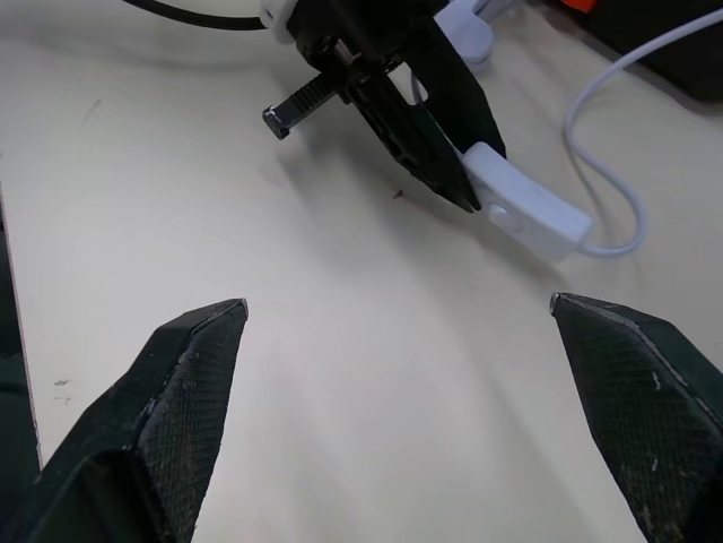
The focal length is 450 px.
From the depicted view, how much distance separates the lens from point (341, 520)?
14.8 centimetres

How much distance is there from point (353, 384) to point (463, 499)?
0.057 meters

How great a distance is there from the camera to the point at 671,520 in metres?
0.064

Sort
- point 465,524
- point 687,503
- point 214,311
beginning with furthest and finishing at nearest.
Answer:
point 465,524
point 214,311
point 687,503

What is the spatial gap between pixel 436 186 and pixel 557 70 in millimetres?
169

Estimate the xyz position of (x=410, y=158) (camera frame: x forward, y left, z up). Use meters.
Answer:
(0.180, -0.022, 0.045)

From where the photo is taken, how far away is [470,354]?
0.617 feet

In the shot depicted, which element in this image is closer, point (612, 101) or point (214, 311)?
point (214, 311)

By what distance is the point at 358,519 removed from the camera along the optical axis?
150mm

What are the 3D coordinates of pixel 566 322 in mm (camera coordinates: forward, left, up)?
(98, -47, -11)

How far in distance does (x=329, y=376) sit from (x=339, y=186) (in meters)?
0.093

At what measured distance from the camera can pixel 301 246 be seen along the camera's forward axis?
0.651 feet

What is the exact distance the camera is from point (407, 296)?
7.71 inches

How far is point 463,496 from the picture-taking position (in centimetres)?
16.0

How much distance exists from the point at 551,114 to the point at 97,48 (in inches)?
10.03

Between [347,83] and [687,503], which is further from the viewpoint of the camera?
[347,83]

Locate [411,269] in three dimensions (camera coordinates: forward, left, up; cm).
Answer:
(20.3, -2.5, 0.1)

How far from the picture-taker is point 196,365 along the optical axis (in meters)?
0.074

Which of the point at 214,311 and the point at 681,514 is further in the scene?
the point at 214,311

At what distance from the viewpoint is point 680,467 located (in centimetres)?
6.2

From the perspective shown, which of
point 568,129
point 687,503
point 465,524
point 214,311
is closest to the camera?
point 687,503

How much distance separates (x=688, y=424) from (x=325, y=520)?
120 mm
